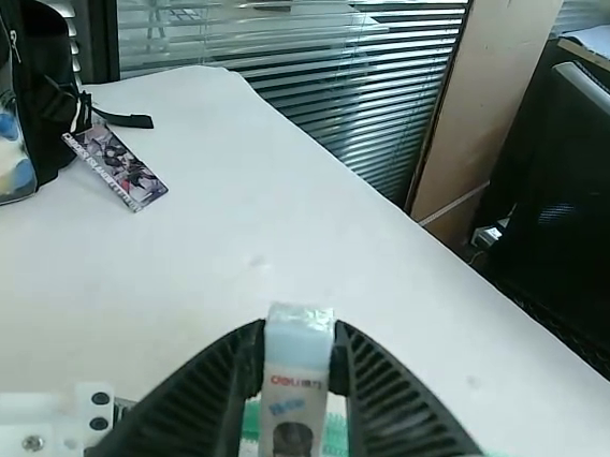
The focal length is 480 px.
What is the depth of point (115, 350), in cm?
38.6
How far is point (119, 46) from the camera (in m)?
0.694
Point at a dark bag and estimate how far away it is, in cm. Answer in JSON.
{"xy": [23, 75], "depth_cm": 42.2}
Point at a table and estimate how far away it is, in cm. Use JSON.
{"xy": [287, 215], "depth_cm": 55.3}
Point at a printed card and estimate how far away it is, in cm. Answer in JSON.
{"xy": [115, 165], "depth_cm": 51.2}
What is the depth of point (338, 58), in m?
1.006
